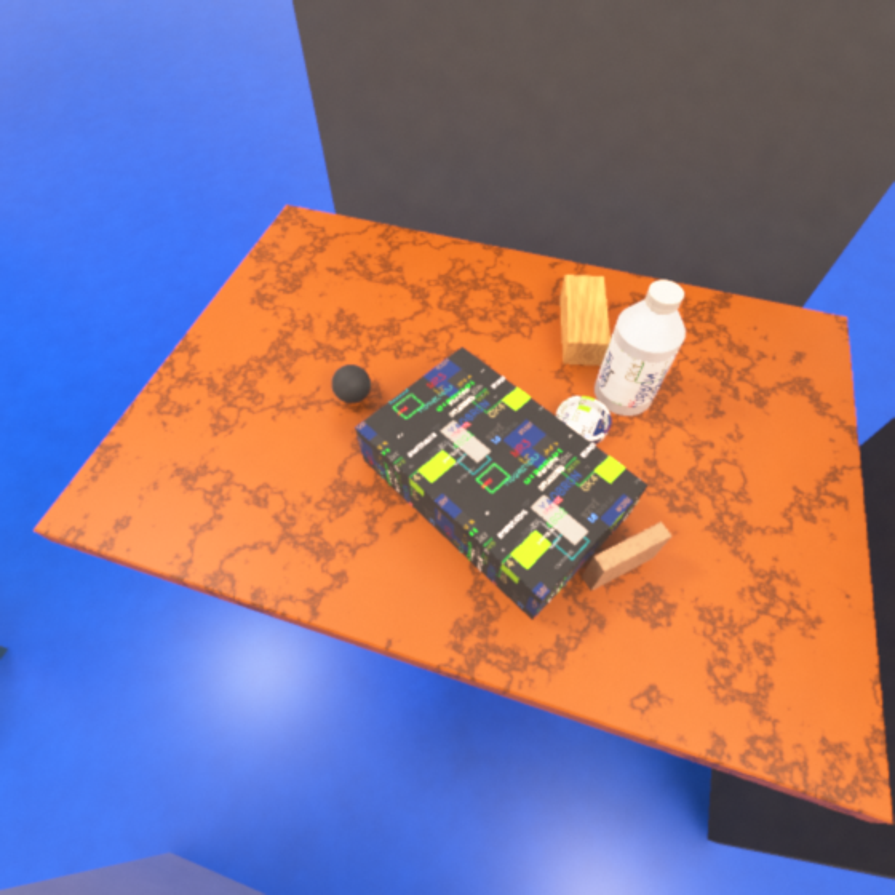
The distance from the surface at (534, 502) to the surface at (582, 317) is 26 cm.
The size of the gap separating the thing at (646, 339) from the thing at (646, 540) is 15 cm.
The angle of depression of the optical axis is 58 degrees.
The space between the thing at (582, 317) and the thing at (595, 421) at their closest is 6 cm.
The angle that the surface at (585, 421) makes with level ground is 0 degrees.
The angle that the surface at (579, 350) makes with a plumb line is 1 degree.
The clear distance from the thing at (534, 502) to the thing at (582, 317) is 10 cm.
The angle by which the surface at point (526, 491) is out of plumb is 90 degrees.
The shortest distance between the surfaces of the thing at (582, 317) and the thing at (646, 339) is 1 cm.
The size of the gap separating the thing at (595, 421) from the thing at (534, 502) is 2 cm.
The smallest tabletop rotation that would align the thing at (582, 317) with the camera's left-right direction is 86 degrees.
